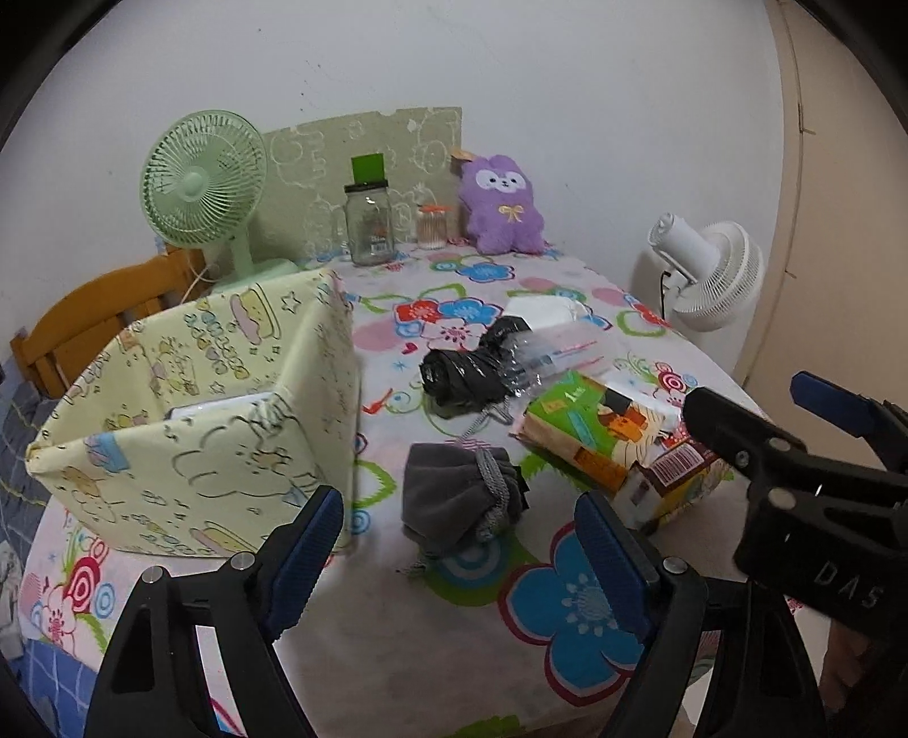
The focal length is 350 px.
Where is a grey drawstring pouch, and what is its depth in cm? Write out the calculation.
Location: (459, 499)
Opposite edges: (402, 501), (526, 501)
Span in pixels = 526 - 402 = 124 px
Physical span ≈ 5.6 cm
Distance = focal length * physical span / span in pixels = 350 * 5.6 / 124 = 15.8 cm
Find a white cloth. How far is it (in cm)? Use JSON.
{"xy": [545, 312], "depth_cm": 30.7}
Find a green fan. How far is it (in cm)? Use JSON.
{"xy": [204, 181], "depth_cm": 30.9}
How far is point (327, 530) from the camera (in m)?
0.095
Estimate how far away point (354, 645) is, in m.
0.121
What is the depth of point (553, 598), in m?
0.139
